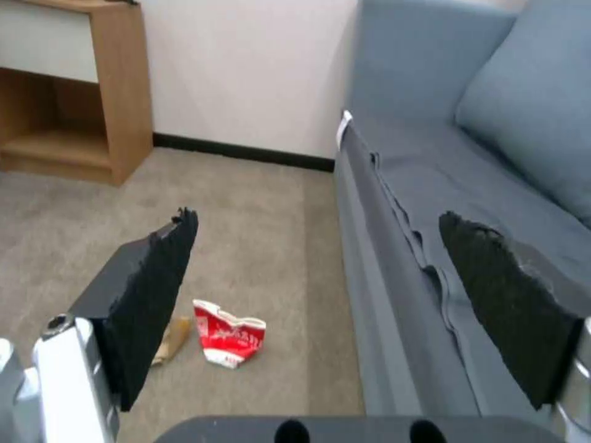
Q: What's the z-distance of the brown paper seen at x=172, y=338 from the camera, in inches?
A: Around 25.9 in.
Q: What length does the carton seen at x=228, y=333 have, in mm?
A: Around 146 mm.
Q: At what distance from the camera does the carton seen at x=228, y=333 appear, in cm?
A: Around 66.8 cm.
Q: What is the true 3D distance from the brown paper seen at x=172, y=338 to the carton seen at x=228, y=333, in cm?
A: Around 12.0 cm.
